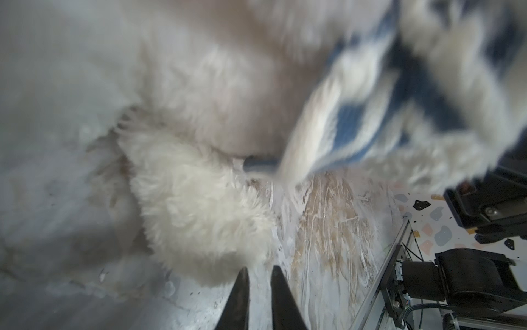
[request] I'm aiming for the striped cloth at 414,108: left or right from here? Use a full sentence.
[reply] In the photo, the striped cloth at 414,108 is found to the right of the gripper.
